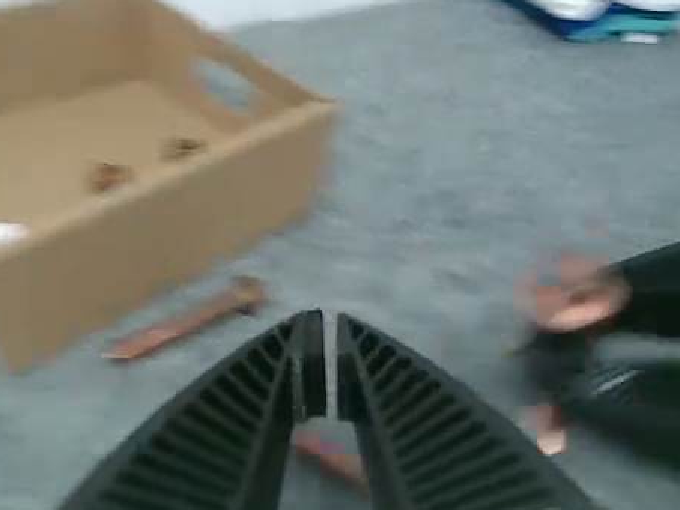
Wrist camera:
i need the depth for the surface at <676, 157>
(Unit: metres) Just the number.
0.475

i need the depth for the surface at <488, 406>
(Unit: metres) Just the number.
0.099

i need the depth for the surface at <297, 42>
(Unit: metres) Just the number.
0.544

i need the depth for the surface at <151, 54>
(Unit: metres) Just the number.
0.451

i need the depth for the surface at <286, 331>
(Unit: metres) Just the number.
0.126

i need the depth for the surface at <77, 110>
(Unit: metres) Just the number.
0.435

